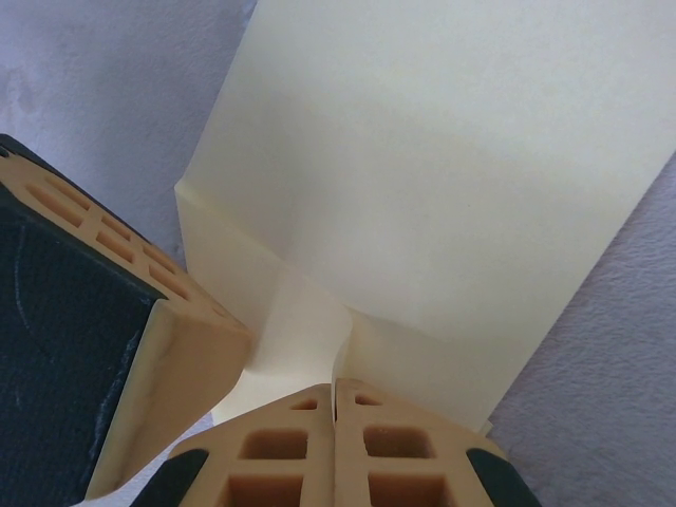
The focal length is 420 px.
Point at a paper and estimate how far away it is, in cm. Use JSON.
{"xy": [444, 180], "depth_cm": 8.5}
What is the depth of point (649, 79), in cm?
6.9
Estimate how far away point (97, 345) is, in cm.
6.3
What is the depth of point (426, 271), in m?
0.087
